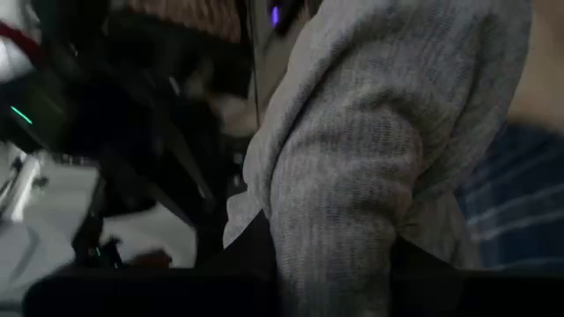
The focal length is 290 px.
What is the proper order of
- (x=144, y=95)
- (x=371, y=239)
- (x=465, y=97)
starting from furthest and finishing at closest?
(x=144, y=95) → (x=465, y=97) → (x=371, y=239)

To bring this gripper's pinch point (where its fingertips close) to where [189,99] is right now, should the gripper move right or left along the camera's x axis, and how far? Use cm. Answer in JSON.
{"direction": "left", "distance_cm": 8.8}

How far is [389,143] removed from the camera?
7.8cm

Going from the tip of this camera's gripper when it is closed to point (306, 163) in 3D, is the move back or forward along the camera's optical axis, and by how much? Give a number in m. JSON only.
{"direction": "back", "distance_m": 0.030}

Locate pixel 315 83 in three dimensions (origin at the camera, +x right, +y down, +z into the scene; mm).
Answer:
(10, -23, 85)

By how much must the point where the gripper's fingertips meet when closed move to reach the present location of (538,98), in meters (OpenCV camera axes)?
(0.240, -0.079, 0.169)

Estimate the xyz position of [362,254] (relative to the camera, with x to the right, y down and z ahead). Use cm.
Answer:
(1.9, 2.2, 6.7)

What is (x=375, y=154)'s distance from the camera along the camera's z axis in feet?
0.256

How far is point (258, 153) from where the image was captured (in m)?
0.094

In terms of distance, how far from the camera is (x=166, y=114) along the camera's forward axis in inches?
8.64

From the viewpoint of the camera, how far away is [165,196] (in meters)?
0.229

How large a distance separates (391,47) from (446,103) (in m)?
0.024

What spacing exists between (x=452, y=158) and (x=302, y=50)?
0.208ft

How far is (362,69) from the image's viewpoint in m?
0.083

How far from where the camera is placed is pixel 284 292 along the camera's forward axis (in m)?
0.072

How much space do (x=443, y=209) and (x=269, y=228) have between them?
76mm

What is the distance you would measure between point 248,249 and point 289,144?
0.033 m

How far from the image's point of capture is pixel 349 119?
3.08 inches

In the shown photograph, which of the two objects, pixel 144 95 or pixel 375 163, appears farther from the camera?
pixel 144 95

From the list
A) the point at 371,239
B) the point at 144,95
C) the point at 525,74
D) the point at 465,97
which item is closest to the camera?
the point at 371,239

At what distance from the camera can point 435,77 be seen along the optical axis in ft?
0.280

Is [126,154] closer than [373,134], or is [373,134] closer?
[373,134]

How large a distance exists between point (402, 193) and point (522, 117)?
0.300m

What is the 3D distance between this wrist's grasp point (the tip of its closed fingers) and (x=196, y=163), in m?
0.134

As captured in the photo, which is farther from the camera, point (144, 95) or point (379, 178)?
point (144, 95)

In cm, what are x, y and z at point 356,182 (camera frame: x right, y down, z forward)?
(1.9, 0.6, 7.4)
